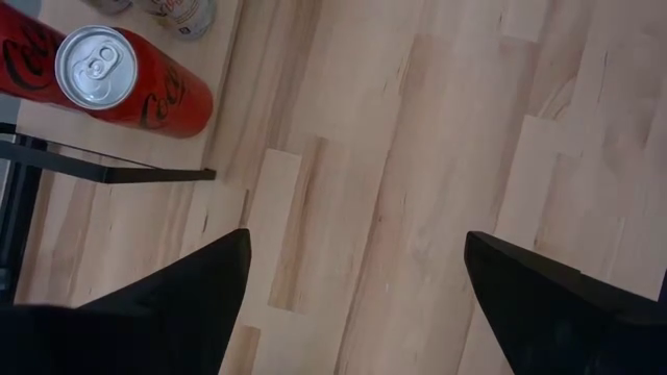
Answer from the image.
Euclidean distance, fingertips → the can located at (132, 88)? No need to be exact. Tell me briefly. The gap is 20 centimeters.
Along the gripper's pointing direction, how far is the fingertip plane from the red canned beverage located at (31, 41)? No need to be exact. Tell me briefly. Approx. 17 centimeters.
I need to point straight at the red canned beverage located at (31, 41). How much left/right, how much up/down? No need to be exact. Reply in plain English. 23 centimeters to the left and 7 centimeters up to line up with the red canned beverage located at (31, 41).
